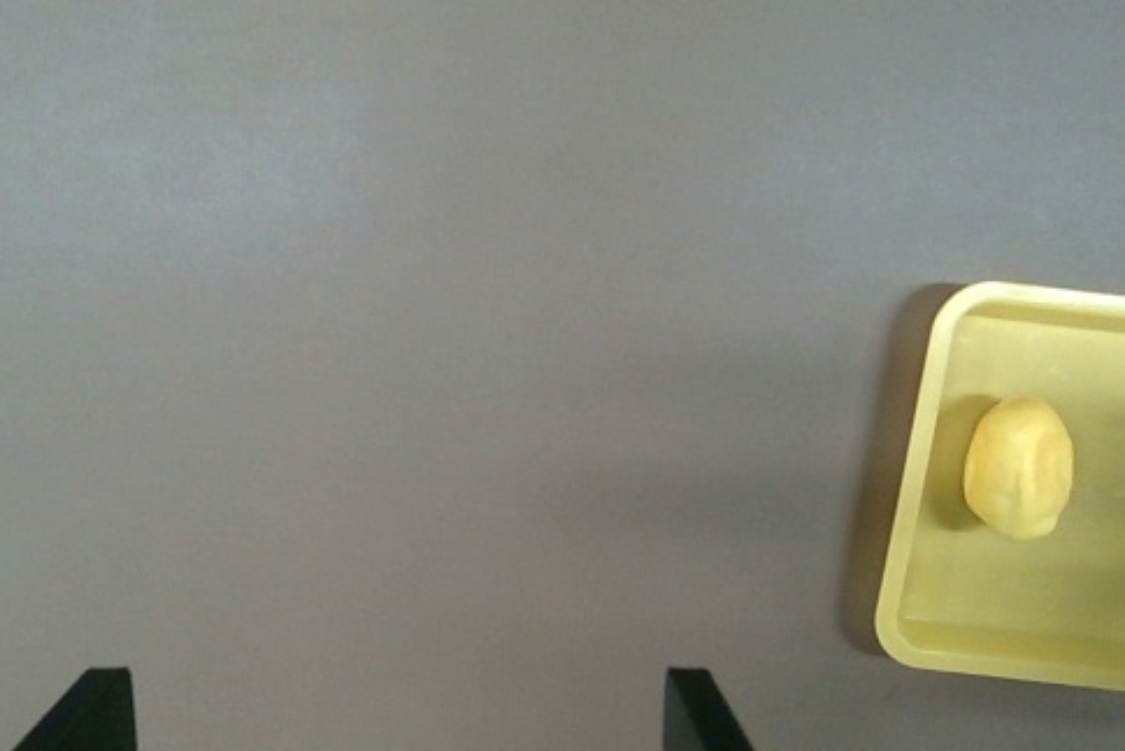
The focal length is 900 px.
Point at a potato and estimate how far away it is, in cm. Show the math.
Pixel: (1019, 466)
Edges: (1018, 401), (1018, 540)
Apparent size = 540 - 401 = 139 px
Real size ≈ 9.0 cm
Distance from the camera = focal length * real size / apparent size = 900 * 9.0 / 139 = 58.3 cm
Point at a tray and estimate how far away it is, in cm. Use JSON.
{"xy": [916, 517], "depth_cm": 59.5}
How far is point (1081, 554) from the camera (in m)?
0.617
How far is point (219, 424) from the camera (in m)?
0.620
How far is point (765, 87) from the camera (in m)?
0.575
